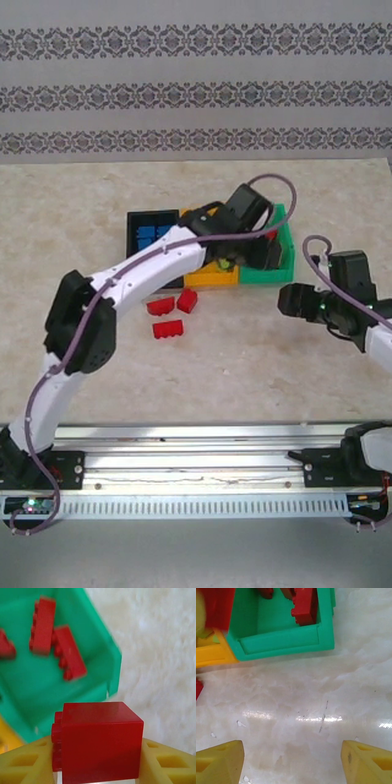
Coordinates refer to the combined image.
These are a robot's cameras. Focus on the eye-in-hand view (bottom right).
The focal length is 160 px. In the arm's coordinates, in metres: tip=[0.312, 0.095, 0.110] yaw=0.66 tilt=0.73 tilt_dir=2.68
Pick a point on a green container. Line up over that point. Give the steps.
Green container: at (283, 641)
Going straight down, the gripper lands at: (323, 734)
Gap right in the picture: about -0.032 m
Gap up in the picture: about 0.101 m
Picture right, in the arm's axes = (cos(yaw), sin(yaw)) = (cos(0.66), sin(0.66)) = (0.790, 0.613)
Picture up, in the arm's axes = (-sin(yaw), cos(yaw)) = (-0.613, 0.790)
Move = gap right * picture right + gap up * picture up = -0.032 * (0.790, 0.613) + 0.101 * (-0.613, 0.790) = (-0.087, 0.060) m
Goal = tip + move = (0.312, 0.095) + (-0.087, 0.060) = (0.225, 0.155) m
Distance to move = sqrt((-0.087)^2 + 0.060^2) = 0.106 m
Lined up before moving (within 0.02 m)? 0.106 >= 0.02, so no
